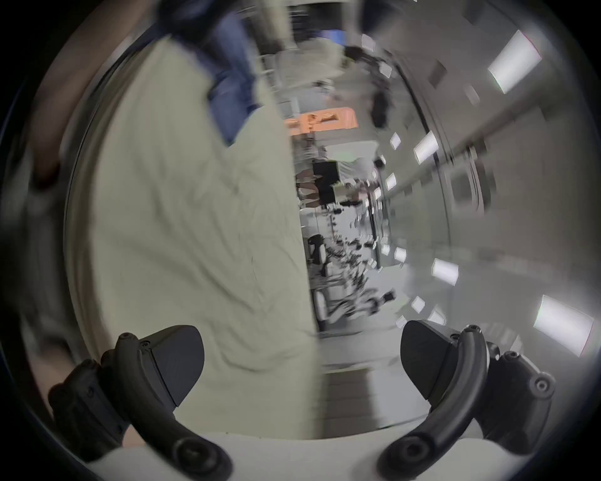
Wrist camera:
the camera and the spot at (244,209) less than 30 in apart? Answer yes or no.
yes
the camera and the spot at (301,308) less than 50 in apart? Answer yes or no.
yes
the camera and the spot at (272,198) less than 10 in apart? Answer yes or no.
no
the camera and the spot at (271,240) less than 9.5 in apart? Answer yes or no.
no
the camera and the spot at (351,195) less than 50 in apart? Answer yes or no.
no
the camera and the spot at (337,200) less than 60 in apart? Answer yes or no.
no
